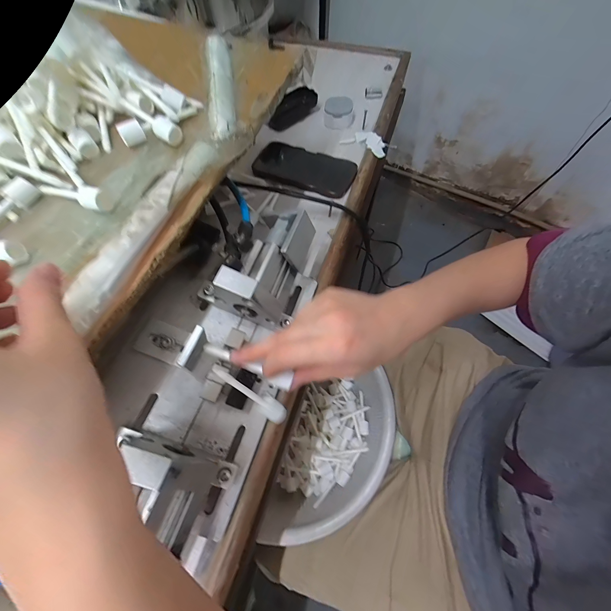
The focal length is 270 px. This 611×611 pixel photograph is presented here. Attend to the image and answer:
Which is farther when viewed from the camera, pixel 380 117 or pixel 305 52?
pixel 380 117

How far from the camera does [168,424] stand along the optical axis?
258mm

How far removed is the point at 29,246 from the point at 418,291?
33.4cm

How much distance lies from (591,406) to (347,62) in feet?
2.645

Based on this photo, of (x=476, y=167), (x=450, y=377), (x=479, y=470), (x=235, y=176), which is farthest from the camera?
(x=476, y=167)

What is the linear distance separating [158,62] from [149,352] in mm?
323

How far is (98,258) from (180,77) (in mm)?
253

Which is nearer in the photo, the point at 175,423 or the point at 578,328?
the point at 578,328

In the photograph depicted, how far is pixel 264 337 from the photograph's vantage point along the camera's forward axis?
0.311 meters

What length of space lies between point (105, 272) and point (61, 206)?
0.116 m

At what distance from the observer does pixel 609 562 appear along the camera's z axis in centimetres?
17.3

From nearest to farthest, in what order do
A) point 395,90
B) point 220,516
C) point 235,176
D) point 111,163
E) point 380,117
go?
point 220,516 → point 111,163 → point 235,176 → point 380,117 → point 395,90

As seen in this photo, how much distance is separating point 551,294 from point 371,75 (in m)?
0.655

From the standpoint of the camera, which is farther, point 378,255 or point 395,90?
point 378,255

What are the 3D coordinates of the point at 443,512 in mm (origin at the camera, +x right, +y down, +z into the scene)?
(175, 262, 343)

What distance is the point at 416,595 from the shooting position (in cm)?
32.4

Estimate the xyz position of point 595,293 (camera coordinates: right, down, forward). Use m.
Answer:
(0.217, -0.009, 0.202)

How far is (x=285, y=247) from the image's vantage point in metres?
0.280

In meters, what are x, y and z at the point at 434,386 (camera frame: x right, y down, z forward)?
(0.197, 0.123, 0.414)

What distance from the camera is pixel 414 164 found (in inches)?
55.06

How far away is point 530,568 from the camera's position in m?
0.197

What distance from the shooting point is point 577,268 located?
8.70 inches

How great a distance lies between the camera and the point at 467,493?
0.308 meters
